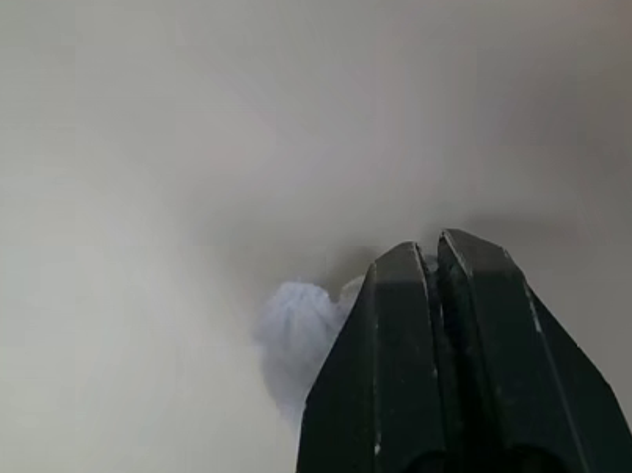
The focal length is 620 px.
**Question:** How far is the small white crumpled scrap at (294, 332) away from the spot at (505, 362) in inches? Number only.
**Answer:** 2.3

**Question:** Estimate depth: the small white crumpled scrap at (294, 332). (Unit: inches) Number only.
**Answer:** 4.6

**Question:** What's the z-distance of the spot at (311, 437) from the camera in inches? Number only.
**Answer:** 2.4

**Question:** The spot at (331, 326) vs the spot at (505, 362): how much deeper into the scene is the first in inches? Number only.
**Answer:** 2.0

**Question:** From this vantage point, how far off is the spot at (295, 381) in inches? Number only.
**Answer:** 4.5

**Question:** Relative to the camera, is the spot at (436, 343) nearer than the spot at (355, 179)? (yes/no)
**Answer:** yes

